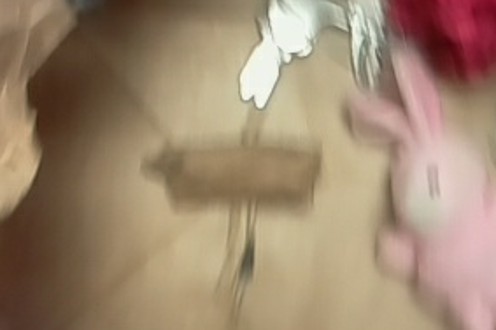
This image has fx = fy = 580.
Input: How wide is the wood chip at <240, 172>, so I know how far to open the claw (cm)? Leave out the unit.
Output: 2.4
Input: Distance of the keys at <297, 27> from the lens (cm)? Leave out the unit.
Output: 23.0
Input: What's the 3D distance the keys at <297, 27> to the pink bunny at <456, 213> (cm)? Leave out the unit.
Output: 9.5
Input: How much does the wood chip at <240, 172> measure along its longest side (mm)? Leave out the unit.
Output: 67
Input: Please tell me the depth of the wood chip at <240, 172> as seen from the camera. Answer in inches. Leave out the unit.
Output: 8.9
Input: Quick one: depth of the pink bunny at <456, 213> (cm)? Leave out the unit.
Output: 21.3
